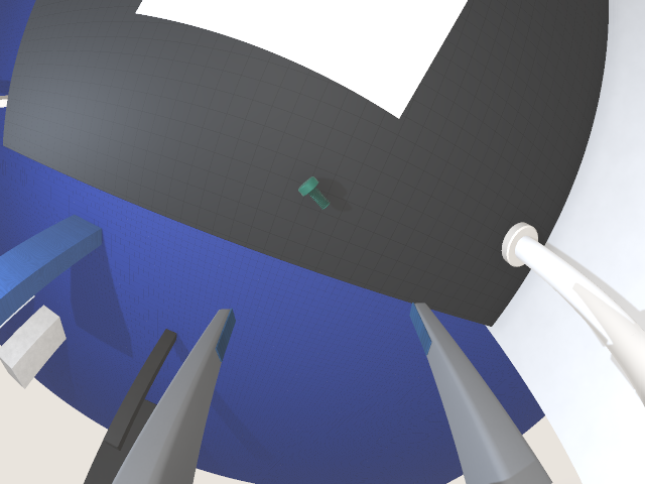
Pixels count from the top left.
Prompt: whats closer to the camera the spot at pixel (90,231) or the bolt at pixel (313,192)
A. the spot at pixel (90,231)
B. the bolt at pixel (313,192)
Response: B

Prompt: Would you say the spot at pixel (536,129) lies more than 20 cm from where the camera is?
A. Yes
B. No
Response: A

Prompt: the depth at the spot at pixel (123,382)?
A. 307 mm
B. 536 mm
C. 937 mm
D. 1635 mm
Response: D

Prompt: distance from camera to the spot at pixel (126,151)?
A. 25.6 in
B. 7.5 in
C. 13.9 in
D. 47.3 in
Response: C

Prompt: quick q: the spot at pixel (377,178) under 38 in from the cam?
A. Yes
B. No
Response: A

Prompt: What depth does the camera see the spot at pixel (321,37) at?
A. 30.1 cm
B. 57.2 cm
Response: A

